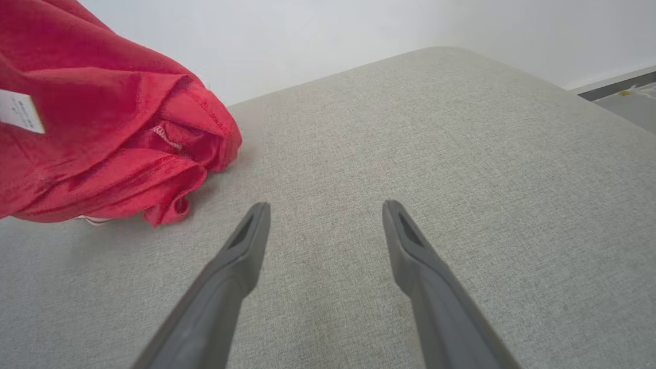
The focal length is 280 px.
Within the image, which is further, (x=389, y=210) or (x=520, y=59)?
(x=520, y=59)

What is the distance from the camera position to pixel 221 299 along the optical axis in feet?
0.230

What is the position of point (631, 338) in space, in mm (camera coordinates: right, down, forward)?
(161, 81, 130)

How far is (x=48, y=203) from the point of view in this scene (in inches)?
7.86

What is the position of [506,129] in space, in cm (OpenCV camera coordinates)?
(16.8, -5.2, 26.1)

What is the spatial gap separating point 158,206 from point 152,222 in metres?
0.018

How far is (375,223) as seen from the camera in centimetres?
21.2

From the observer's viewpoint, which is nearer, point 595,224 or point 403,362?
point 403,362

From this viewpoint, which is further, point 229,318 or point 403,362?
point 403,362

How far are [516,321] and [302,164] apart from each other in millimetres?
209

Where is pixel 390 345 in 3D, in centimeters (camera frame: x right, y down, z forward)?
(3.6, 9.2, 15.3)

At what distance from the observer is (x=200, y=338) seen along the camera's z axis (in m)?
0.060

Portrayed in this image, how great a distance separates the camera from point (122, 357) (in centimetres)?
18.0

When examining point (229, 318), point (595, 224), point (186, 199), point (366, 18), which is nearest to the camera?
point (229, 318)

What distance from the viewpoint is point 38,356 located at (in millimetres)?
192

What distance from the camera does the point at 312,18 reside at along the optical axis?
1.926ft

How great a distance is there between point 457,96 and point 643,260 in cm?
23.0

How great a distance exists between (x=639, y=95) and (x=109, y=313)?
124.3 cm

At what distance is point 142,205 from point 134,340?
0.101 m

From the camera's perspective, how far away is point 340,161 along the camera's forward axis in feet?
0.893

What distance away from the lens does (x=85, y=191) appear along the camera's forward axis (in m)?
0.204

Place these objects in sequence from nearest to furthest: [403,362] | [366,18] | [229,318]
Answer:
[229,318], [403,362], [366,18]

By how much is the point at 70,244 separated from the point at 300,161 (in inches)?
9.34
